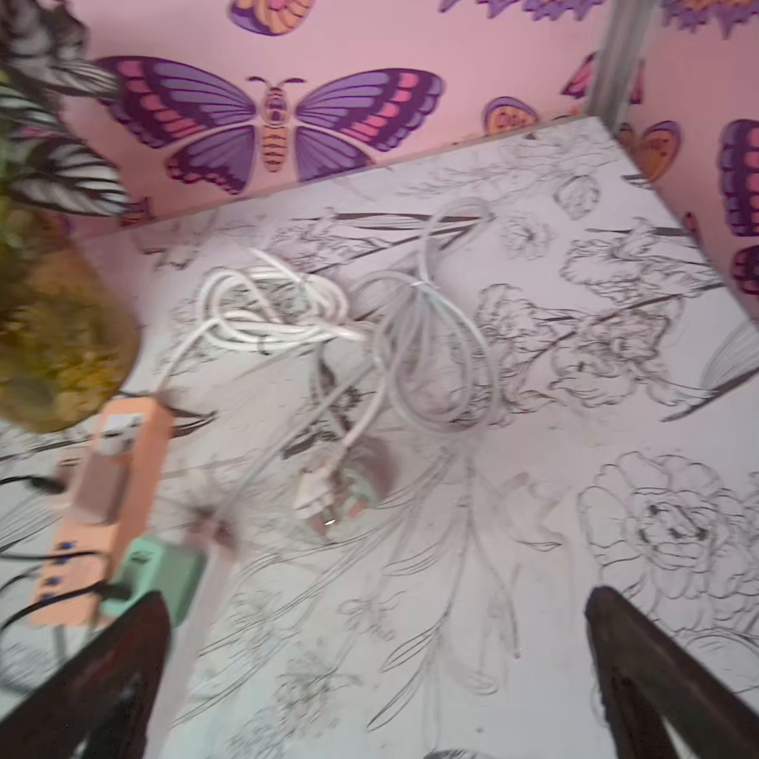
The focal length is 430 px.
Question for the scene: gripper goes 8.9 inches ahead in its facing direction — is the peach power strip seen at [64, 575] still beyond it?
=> no
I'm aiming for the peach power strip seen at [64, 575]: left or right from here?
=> left
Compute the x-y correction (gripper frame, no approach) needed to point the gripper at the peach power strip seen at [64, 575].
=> left: 8.6 inches, down: 6.4 inches
